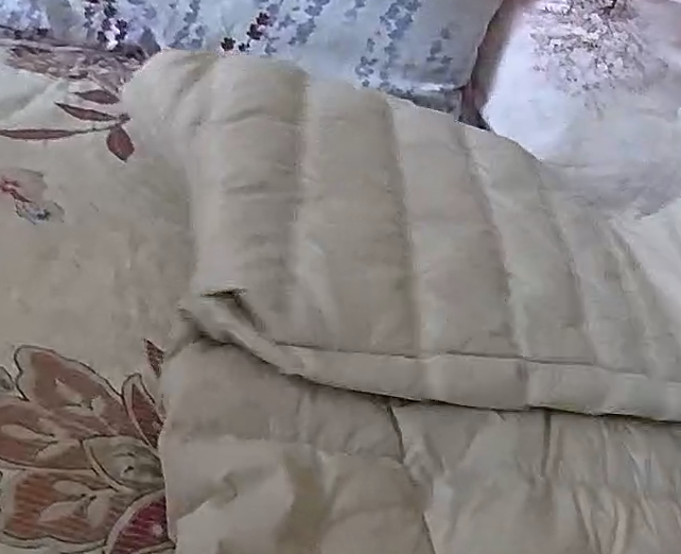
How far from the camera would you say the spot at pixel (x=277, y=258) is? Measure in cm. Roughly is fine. 21
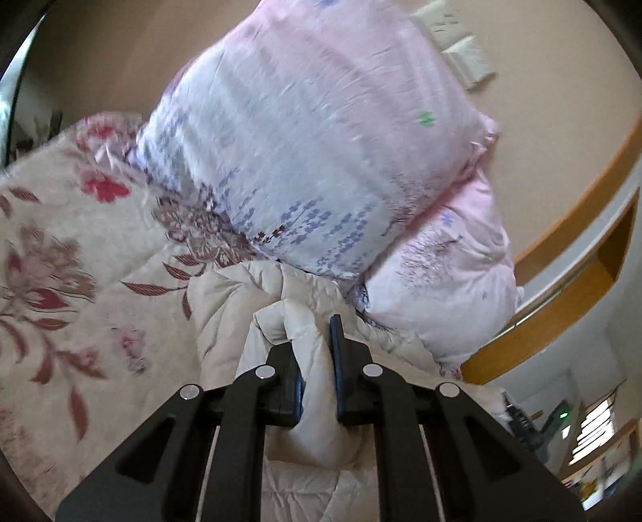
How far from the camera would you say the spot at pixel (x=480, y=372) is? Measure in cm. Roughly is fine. 150
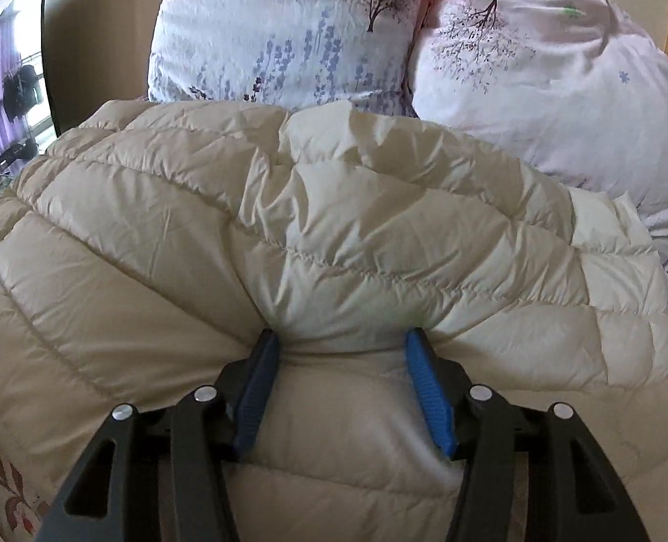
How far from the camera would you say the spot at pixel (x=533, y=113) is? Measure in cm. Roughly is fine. 23
